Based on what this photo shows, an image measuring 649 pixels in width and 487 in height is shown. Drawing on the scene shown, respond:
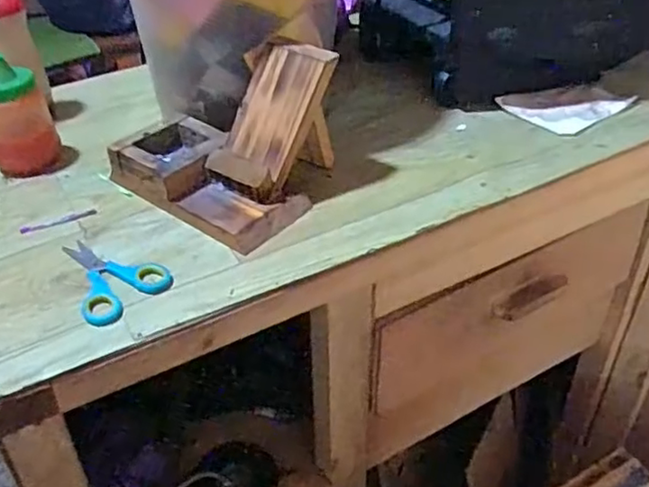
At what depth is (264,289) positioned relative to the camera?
55.3cm

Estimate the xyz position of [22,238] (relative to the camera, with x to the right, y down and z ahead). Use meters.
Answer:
(-0.292, -0.005, 0.608)

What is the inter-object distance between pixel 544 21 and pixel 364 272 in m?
0.384

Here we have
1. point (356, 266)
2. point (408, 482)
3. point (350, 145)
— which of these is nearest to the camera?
point (356, 266)

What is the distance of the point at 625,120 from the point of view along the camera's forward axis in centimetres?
76.2

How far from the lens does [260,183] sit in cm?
60.4

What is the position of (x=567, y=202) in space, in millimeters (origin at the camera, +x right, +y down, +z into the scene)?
(259, -45, 709)

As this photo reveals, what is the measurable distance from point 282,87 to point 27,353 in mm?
331

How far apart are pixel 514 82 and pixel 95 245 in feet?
1.700

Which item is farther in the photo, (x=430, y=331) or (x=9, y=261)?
(x=430, y=331)

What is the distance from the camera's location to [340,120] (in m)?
0.755

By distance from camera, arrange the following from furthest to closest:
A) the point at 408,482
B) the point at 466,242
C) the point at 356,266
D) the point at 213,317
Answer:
the point at 408,482, the point at 466,242, the point at 356,266, the point at 213,317

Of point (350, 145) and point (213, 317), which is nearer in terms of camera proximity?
point (213, 317)

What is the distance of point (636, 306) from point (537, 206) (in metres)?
0.324

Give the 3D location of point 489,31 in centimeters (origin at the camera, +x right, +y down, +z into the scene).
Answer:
(18.8, -24.4, 73.9)

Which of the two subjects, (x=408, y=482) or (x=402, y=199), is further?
(x=408, y=482)

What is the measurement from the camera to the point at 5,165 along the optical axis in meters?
0.686

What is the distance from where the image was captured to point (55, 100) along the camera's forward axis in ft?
2.737

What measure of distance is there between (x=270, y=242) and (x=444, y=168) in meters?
0.211

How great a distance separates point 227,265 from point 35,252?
185mm

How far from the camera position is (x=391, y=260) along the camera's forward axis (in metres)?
0.605

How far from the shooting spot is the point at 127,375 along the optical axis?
1.698 feet

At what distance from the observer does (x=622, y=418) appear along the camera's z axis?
101.4 cm
